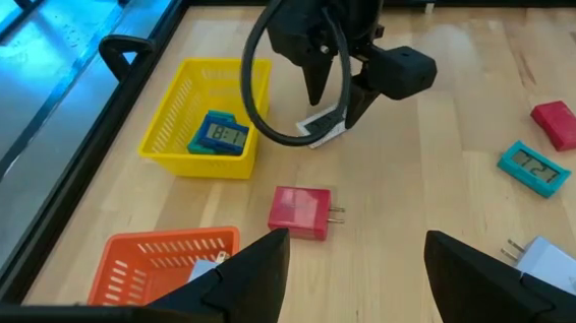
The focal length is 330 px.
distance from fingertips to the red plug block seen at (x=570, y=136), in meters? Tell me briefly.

Looks like 0.373 metres.

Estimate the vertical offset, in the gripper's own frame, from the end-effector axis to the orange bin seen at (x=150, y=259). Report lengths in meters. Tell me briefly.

Roughly 0.110 metres down.

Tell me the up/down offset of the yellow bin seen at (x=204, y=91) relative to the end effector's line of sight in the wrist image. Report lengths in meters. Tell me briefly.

0.025 metres up in the wrist view.

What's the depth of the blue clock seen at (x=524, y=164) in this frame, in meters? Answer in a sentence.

The camera is 0.352 metres from the blue clock seen at (x=524, y=164).

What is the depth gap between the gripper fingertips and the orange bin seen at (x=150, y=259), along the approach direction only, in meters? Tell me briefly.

0.161 metres along the approach axis.

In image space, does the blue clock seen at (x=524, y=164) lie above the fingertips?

Yes.

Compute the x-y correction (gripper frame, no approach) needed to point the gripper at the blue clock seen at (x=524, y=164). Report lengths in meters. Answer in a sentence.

The sideways and vertical offset from the gripper's axis to the blue clock seen at (x=524, y=164) is 0.203 metres right and 0.042 metres down.

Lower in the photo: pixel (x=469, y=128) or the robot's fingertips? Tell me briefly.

In the photo, the robot's fingertips appear lower than pixel (x=469, y=128).

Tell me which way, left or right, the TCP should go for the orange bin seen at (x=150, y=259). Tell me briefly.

From what I can see, left.

